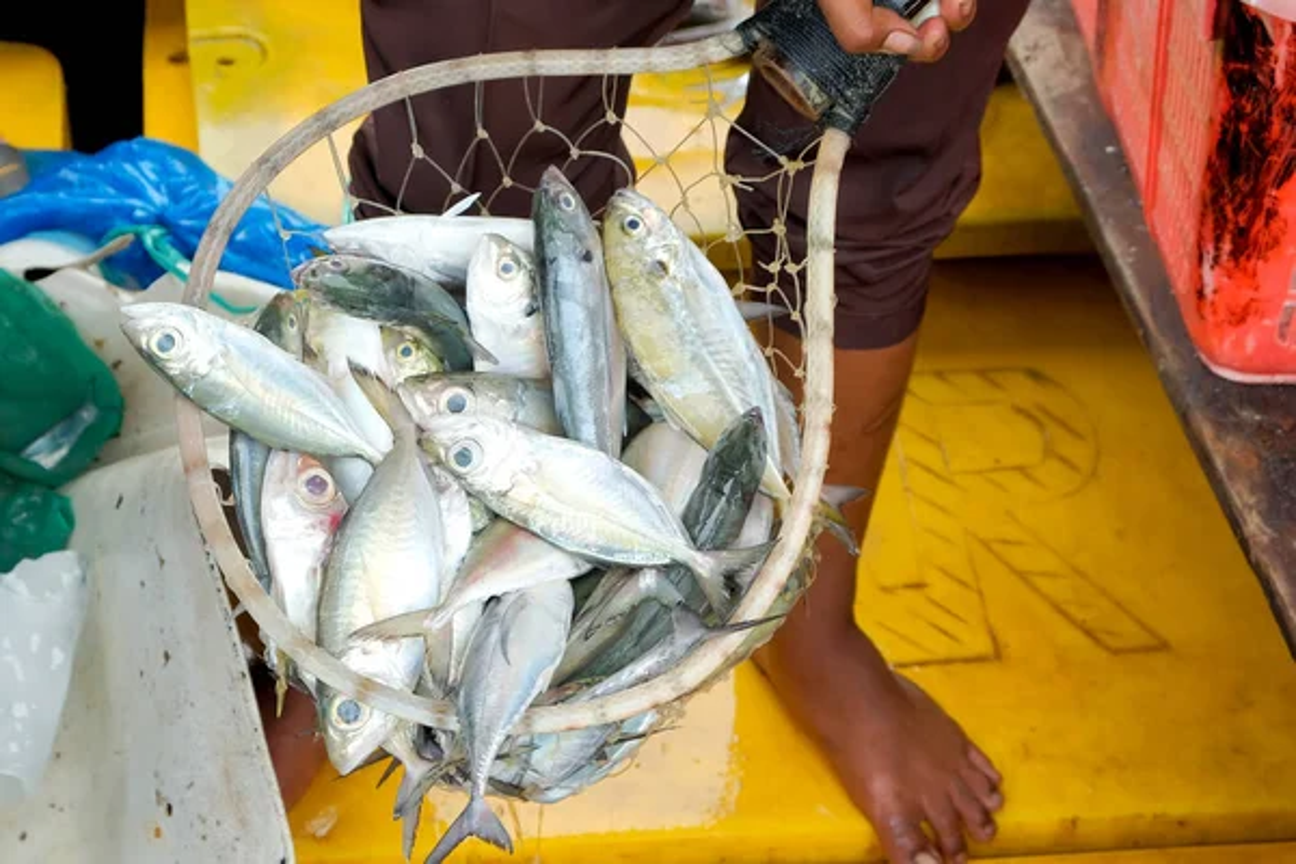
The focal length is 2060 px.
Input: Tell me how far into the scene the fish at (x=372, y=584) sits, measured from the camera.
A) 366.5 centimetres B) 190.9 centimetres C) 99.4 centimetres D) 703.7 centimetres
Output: C
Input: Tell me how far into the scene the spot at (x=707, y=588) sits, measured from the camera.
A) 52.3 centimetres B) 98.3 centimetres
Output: B
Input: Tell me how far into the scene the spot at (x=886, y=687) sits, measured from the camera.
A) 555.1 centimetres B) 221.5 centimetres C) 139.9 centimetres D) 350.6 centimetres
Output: C
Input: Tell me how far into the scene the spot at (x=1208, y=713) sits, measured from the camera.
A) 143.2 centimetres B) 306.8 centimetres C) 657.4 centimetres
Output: A
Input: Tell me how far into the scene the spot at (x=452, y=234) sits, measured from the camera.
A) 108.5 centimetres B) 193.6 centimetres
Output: A
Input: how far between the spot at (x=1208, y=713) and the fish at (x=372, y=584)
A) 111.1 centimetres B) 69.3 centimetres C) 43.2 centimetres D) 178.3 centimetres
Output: B
